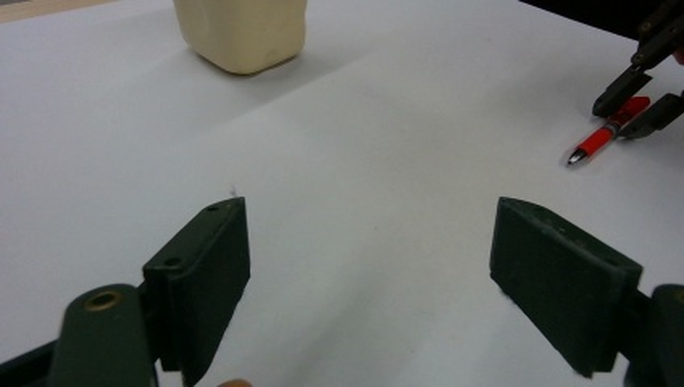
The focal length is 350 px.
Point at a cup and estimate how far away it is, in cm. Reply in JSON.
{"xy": [244, 33], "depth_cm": 24.6}
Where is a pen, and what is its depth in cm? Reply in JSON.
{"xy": [605, 133], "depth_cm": 26.2}
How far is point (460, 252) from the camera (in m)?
0.188
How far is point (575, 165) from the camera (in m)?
0.250
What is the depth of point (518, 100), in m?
0.302
